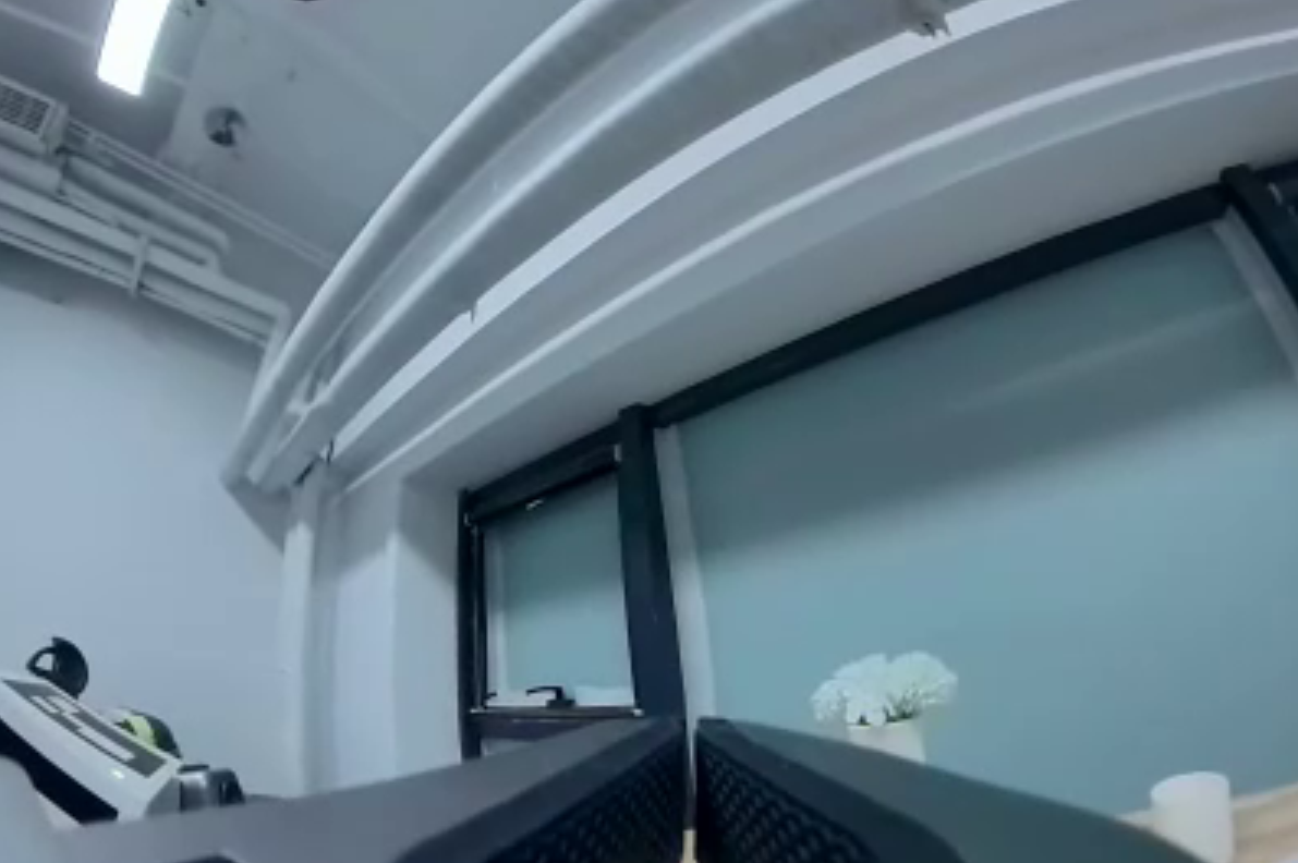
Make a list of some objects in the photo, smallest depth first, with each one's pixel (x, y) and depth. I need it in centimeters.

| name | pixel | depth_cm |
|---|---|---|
| white flower bouquet | [877, 688] | 40.3 |
| white flower pot | [907, 740] | 40.7 |

